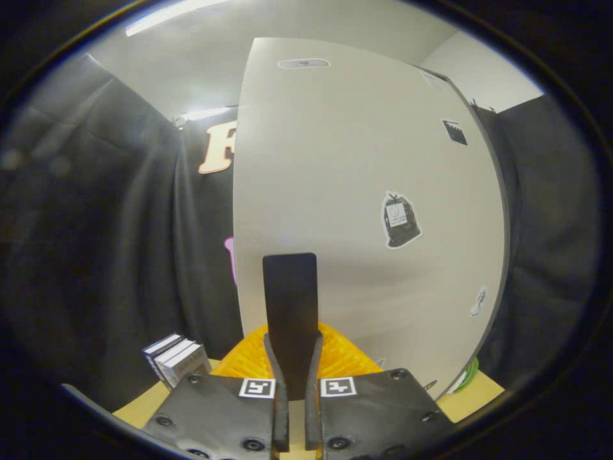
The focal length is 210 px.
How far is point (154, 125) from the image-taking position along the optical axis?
644 mm

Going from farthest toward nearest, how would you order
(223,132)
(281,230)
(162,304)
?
(223,132) > (162,304) > (281,230)

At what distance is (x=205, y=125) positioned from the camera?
0.848 m

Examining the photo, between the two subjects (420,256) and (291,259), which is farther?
(420,256)

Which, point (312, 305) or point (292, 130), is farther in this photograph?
point (292, 130)

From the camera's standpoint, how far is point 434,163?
16.5 cm

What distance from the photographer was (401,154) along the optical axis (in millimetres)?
161

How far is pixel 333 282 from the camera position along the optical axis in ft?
0.477

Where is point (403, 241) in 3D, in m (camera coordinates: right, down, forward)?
(0.077, 0.010, 0.155)

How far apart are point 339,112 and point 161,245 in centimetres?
84.8

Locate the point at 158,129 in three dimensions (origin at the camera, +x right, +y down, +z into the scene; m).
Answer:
(-0.674, -0.547, 0.674)

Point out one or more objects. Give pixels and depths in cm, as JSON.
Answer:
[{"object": "dark flat strip", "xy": [290, 306], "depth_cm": 11.0}]

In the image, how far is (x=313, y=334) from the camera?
0.108 metres

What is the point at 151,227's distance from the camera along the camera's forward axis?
662mm

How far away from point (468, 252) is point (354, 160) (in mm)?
152

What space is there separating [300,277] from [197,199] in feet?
2.713

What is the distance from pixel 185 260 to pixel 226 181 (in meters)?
0.411

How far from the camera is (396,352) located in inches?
5.83
